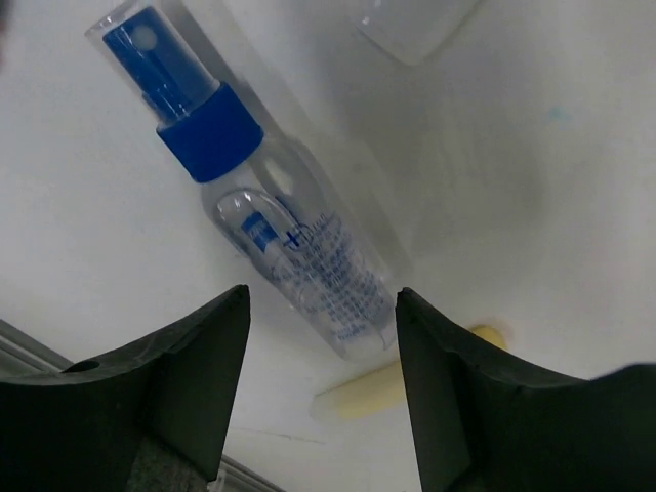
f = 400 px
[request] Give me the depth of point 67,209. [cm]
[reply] 14.6 centimeters.
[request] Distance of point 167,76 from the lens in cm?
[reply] Around 8.9 centimeters.
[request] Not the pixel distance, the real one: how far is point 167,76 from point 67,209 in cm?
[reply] My estimate is 8.7 centimeters.
